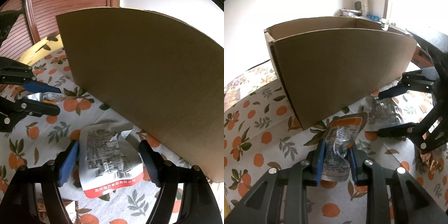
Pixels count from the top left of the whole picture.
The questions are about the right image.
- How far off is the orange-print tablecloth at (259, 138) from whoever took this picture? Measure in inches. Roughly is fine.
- Roughly 5 in.
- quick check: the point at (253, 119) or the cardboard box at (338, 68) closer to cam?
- The cardboard box at (338, 68).
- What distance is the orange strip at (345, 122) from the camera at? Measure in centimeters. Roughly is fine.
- Roughly 12 cm.
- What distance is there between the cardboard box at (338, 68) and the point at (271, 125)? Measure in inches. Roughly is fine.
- Roughly 5 in.
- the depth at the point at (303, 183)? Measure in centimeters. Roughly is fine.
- Roughly 6 cm.
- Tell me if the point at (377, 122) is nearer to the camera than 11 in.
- Yes.
